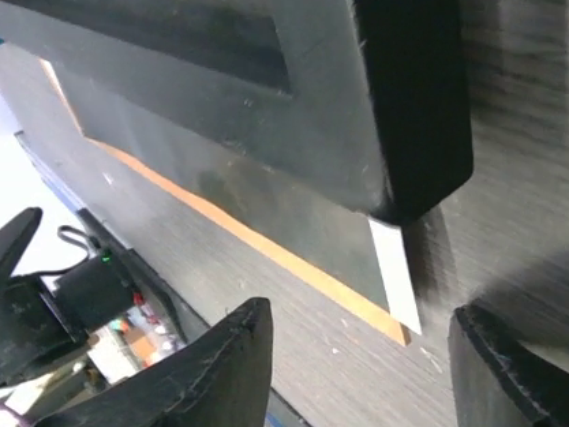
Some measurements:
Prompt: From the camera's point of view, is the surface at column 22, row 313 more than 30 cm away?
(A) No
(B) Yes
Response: (B) Yes

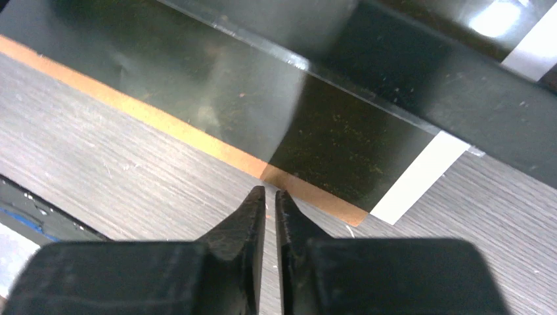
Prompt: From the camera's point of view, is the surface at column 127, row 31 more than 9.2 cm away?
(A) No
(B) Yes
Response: (B) Yes

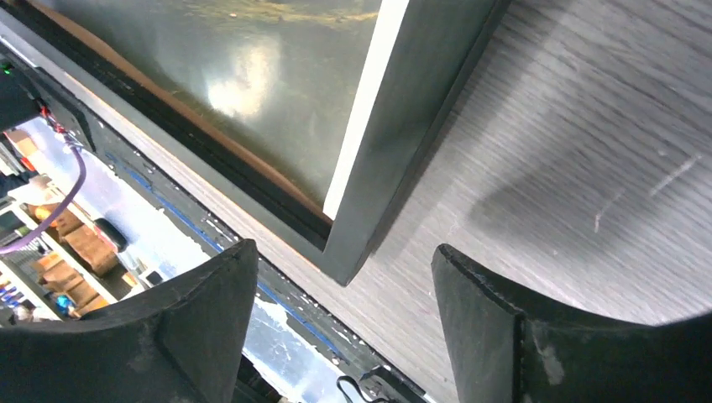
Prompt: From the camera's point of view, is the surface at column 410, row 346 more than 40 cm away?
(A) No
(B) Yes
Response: (A) No

